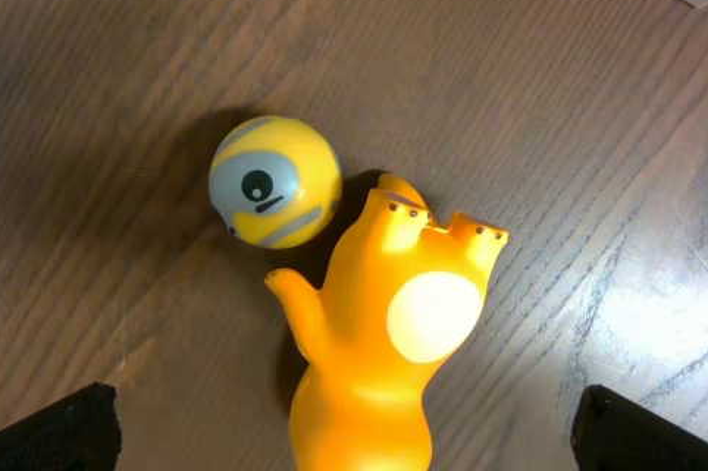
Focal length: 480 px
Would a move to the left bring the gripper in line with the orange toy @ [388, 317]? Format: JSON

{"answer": false}

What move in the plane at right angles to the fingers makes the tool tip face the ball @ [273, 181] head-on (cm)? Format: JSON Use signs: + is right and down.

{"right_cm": -2.5, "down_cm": -1.1}

